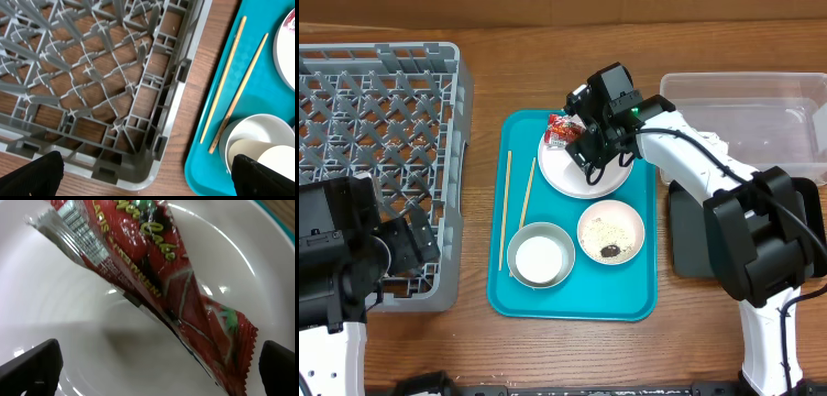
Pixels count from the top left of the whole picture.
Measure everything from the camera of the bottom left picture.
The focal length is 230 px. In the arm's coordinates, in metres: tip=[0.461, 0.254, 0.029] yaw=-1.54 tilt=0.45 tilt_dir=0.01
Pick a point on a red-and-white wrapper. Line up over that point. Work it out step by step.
Red-and-white wrapper: pixel (147, 249)
Spot straight below the gripper: (159, 334)
Gap right in the image ≈ -0.005 m
Gap up in the image ≈ 0.042 m
Image right, in the arm's axes = (cos(yaw), sin(yaw)) = (cos(-1.54), sin(-1.54)) = (0.031, -1.000)
Image up, in the arm's axes = (-sin(yaw), cos(yaw)) = (1.000, 0.031)
Move = gap right · image right + gap up · image up = -0.005 · (0.031, -1.000) + 0.042 · (1.000, 0.031) = (0.042, 0.006) m
Goal = tip + move = (0.461, 0.254) + (0.042, 0.006) = (0.503, 0.260) m
Length of the move = √(0.042² + 0.006²) = 0.042 m
Lined up before the move (within 0.02 m)? 0.042 ≥ 0.02, so no
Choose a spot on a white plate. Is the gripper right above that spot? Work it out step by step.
White plate: pixel (22, 298)
Spot straight below the gripper: (159, 334)
Gap right in the image ≈ -0.072 m
Gap up in the image ≈ 0.019 m
Image right, in the arm's axes = (cos(yaw), sin(yaw)) = (cos(-1.54), sin(-1.54)) = (0.031, -1.000)
Image up, in the arm's axes = (-sin(yaw), cos(yaw)) = (1.000, 0.031)
Move = gap right · image right + gap up · image up = -0.072 · (0.031, -1.000) + 0.019 · (1.000, 0.031) = (0.017, 0.073) m
Goal = tip + move = (0.461, 0.254) + (0.017, 0.073) = (0.478, 0.327) m
Length of the move = √(0.017² + 0.073²) = 0.075 m
Lined up (within 0.02 m)? 0.075 ≥ 0.02, so no
